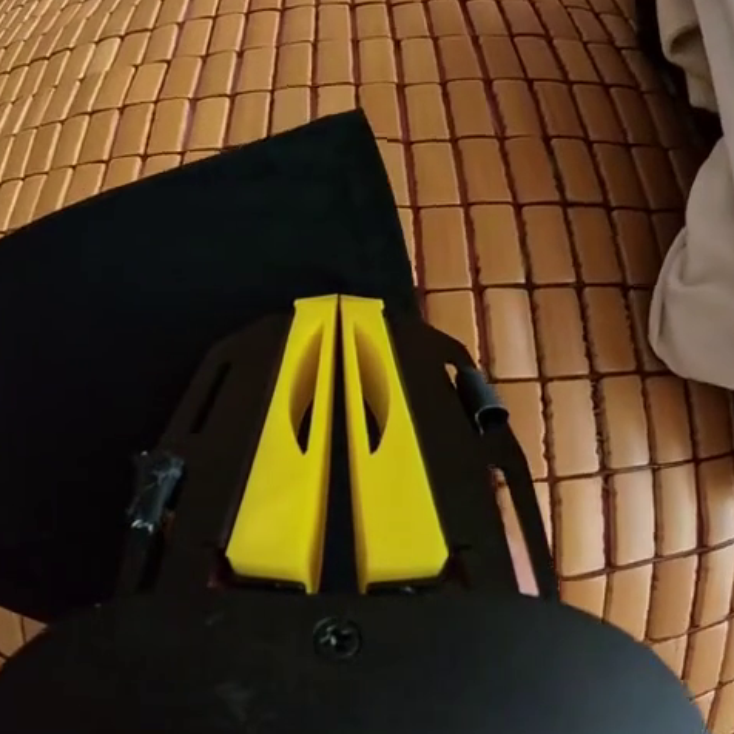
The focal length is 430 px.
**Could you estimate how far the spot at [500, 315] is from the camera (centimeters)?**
It's 15.5cm away.

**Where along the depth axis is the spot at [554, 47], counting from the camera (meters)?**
Estimated at 0.177m.

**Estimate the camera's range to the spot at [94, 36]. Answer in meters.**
Somewhere near 0.197m.

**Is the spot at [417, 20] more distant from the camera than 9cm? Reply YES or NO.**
YES

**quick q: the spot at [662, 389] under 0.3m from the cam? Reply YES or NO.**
YES

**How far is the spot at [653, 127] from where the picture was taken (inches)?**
6.5in, roughly.

